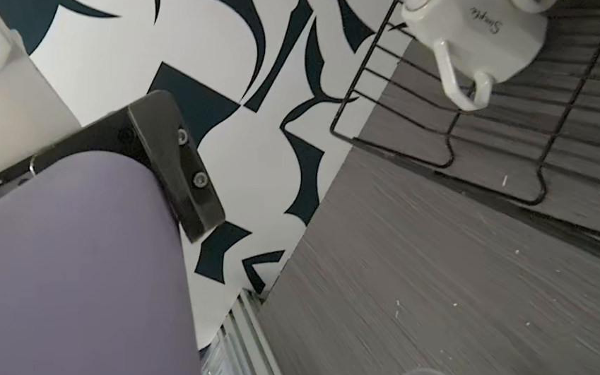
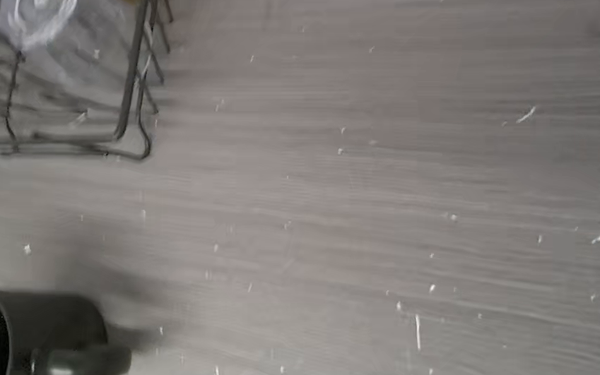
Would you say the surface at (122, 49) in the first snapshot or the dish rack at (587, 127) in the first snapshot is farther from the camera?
The surface at (122, 49) in the first snapshot.
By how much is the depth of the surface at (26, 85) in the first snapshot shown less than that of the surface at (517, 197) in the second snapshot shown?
4.3 inches.
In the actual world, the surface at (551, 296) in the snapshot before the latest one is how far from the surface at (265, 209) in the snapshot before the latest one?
16.1 inches.
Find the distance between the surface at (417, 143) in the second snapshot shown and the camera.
12.7 inches.
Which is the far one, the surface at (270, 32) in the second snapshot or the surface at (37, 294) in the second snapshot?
The surface at (270, 32) in the second snapshot.
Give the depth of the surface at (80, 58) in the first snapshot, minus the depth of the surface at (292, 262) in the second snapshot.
9.5 inches.
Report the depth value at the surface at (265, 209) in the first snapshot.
29.4 inches.
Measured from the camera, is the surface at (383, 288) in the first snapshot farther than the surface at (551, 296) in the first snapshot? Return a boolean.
True
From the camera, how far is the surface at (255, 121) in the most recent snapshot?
13.9 inches.
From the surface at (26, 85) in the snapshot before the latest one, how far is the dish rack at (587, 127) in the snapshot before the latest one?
17.2 inches.
